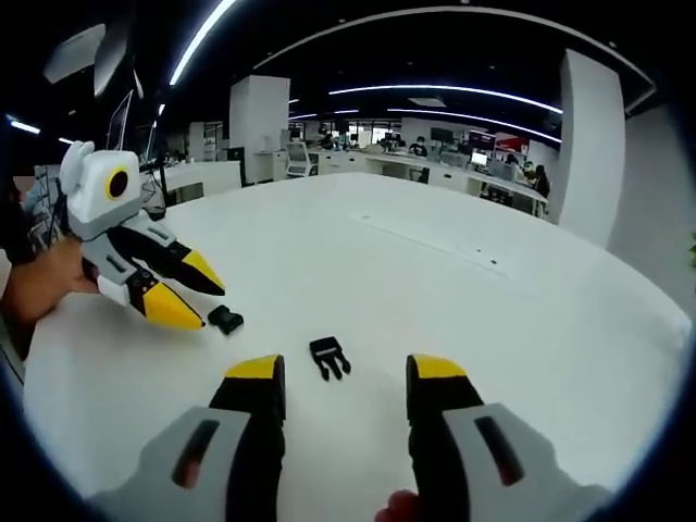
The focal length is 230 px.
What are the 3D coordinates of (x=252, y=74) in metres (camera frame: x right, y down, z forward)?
(-1.943, -3.785, 3.271)

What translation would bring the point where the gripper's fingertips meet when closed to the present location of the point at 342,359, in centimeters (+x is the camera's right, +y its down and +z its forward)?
(-1.5, 1.3, 1.6)

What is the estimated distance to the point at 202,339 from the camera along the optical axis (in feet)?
0.48

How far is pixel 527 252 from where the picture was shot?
322mm

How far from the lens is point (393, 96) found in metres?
4.64

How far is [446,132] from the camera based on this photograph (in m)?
4.42

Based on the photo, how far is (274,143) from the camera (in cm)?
398.5

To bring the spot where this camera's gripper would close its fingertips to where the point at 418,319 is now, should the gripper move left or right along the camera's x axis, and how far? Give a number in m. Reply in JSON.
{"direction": "right", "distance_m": 0.049}

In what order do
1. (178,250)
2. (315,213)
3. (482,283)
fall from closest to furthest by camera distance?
(178,250) → (482,283) → (315,213)

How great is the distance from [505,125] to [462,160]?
2.15 meters

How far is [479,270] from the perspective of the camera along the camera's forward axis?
0.854 ft

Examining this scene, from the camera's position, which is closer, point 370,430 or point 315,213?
point 370,430

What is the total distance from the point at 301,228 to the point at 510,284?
31.0cm

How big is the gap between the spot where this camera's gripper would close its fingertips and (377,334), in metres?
0.04

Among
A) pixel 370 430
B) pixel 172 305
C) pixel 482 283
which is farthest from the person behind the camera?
pixel 482 283

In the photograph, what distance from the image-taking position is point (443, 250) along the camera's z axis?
30.7cm

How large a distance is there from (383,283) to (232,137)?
5540mm

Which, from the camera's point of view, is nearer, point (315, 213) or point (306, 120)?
point (315, 213)

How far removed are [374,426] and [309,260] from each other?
197 mm

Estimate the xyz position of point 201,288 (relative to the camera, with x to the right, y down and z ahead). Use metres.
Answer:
(-0.132, 0.028, 0.177)

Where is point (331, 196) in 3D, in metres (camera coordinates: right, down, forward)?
(-0.040, -0.154, 0.555)

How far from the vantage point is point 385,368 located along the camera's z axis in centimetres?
14.1

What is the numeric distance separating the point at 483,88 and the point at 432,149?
2.02 meters

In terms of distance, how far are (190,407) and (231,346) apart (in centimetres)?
6.0

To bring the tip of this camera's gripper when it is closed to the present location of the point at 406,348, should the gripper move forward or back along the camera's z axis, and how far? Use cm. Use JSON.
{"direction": "forward", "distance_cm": 2.9}

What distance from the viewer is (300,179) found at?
763 millimetres

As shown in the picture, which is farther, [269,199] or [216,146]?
[216,146]
